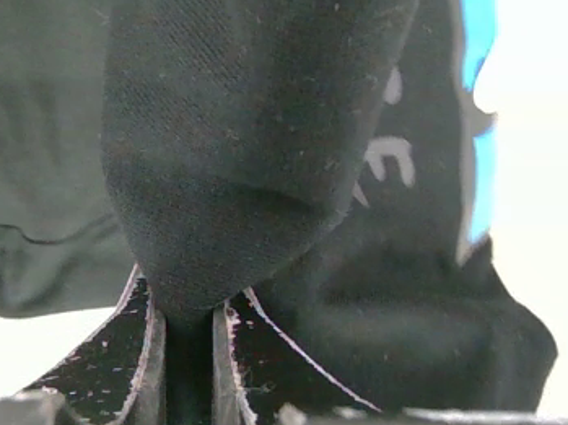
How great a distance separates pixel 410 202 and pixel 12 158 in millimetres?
165

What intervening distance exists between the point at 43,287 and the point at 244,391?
235 millimetres

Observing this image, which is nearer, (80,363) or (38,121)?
(80,363)

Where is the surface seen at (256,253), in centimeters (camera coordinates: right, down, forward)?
(-0.5, 0.7, 11.5)

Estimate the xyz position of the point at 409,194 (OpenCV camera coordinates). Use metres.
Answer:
(0.047, -0.007, 0.250)

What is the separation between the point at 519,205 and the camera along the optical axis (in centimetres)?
27.5

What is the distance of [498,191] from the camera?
27.1 cm

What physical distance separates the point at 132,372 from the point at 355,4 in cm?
6.5

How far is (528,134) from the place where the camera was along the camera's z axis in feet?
0.85

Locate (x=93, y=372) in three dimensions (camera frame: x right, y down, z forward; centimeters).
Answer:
(-2.5, 2.1, 8.2)

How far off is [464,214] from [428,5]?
0.285ft

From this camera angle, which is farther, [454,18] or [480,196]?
[480,196]

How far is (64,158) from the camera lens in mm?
261

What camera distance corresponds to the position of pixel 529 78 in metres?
0.25

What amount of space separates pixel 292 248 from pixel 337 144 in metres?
0.02

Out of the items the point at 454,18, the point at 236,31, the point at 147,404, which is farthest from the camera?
the point at 454,18

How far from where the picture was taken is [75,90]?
248 mm

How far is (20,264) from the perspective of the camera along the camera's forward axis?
282mm

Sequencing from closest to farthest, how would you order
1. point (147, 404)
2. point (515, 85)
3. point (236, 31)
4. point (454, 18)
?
1. point (147, 404)
2. point (236, 31)
3. point (454, 18)
4. point (515, 85)

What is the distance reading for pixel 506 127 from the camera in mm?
257

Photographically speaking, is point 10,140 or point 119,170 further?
point 10,140

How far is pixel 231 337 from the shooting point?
0.317ft
